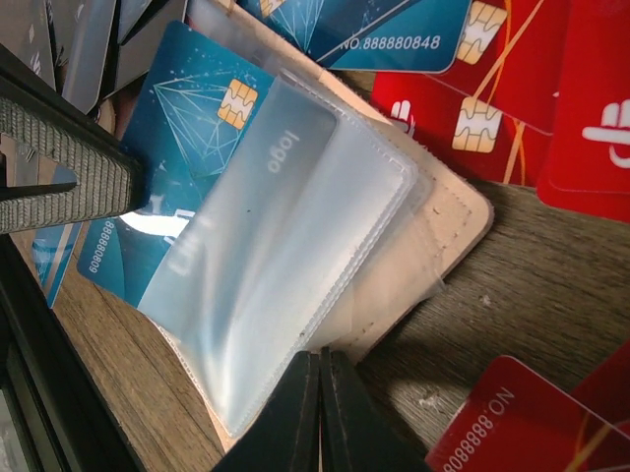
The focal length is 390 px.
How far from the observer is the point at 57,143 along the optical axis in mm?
102

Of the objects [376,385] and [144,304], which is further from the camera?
[144,304]

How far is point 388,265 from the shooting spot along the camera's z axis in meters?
0.08

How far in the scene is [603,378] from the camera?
0.06 metres

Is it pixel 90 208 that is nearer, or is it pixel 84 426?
pixel 90 208

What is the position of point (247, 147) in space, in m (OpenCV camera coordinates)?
(-0.017, -0.023, 0.102)

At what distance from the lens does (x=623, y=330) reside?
0.205 ft

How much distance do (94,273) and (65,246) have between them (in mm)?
114

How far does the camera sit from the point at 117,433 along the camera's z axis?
0.631ft

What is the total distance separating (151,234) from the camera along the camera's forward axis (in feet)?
0.38

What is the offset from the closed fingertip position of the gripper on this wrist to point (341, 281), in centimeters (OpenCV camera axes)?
(0.5, -2.4, -0.7)

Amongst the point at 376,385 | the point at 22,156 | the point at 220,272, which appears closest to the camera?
the point at 376,385

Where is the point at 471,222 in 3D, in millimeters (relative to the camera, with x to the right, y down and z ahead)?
(31, -3, 75)

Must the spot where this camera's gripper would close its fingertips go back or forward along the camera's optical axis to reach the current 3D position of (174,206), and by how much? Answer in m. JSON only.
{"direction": "forward", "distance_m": 0.018}

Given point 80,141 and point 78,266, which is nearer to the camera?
point 80,141

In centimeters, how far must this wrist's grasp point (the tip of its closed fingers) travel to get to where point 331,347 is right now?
0.9

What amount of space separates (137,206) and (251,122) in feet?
0.15

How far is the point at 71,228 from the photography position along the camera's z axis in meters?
0.21

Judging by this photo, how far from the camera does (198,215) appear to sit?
0.366 ft

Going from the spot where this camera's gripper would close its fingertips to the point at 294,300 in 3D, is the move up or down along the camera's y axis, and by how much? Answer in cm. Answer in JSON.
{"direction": "up", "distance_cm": 1.8}

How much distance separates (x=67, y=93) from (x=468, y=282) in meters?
0.23

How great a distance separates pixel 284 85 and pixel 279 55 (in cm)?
1.5

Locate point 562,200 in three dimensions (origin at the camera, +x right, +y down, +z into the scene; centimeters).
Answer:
(4.4, -0.6, 6.7)

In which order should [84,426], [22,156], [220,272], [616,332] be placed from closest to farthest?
[616,332], [220,272], [84,426], [22,156]

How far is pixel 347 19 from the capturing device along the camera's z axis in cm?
9.7

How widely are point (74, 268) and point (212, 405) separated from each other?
13.9 cm

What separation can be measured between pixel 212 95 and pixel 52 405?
0.706 feet
